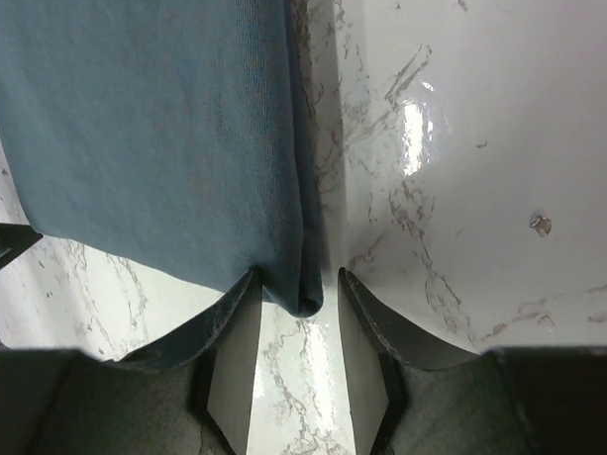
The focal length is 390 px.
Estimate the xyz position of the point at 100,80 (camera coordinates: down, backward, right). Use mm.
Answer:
(-68, -178, -94)

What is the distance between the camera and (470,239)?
118 mm

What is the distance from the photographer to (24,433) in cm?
3.0

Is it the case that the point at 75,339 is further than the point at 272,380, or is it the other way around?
the point at 75,339

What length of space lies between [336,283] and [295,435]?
0.112 metres

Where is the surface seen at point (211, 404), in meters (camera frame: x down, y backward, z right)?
(0.030, -0.066, -0.016)

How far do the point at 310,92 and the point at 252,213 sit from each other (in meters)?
0.048

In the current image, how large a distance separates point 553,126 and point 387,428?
0.272 feet

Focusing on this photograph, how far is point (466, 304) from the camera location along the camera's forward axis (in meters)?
0.126

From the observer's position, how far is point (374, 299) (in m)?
0.112

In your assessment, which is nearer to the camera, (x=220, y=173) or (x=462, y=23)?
(x=462, y=23)

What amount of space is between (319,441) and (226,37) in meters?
0.195

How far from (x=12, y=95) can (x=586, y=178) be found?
28.7 centimetres

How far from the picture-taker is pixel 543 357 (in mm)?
33

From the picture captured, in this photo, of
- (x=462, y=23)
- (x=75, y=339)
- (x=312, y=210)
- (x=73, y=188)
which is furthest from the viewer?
(x=75, y=339)

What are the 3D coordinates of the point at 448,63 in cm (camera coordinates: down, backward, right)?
(-4.5, -10.5, 4.0)

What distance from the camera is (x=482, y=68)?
3.95 inches

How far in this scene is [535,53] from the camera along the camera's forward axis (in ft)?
0.304

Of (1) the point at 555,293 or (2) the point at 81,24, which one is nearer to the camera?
(1) the point at 555,293

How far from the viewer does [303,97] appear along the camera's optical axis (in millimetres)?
135

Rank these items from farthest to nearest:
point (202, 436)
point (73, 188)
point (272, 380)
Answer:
point (73, 188) > point (272, 380) > point (202, 436)

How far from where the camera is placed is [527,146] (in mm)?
101

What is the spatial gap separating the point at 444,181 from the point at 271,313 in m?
0.108
